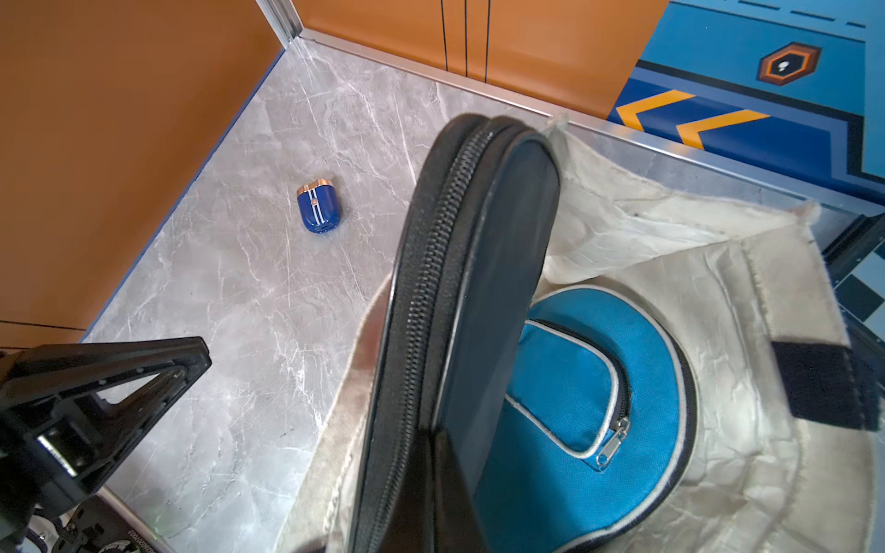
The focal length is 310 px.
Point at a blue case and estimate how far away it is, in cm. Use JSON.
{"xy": [318, 198], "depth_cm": 44.8}
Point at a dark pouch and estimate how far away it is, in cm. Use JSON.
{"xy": [428, 432], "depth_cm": 9.0}
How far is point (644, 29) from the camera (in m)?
0.366
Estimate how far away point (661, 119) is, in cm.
44.9
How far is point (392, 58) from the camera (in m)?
0.548
